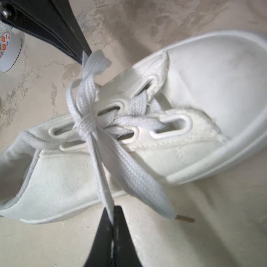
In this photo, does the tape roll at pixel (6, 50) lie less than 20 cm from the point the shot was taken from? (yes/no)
No
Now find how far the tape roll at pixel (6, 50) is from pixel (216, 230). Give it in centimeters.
44.7
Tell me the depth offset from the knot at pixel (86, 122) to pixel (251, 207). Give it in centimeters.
2.2
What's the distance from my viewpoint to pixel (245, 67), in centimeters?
8.3
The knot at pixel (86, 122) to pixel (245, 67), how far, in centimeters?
8.8
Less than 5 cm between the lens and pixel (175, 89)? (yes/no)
No
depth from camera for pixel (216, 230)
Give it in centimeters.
11.6
